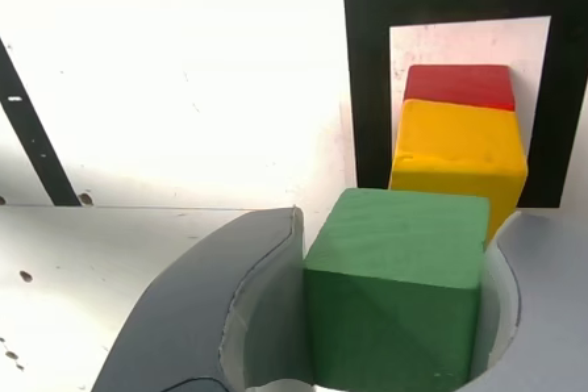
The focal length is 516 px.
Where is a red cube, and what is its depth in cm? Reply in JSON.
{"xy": [459, 83], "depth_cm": 19.8}
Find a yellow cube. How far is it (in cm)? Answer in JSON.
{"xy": [459, 157], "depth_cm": 15.8}
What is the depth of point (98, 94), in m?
0.26
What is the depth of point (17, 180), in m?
0.31
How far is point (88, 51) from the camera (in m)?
0.24
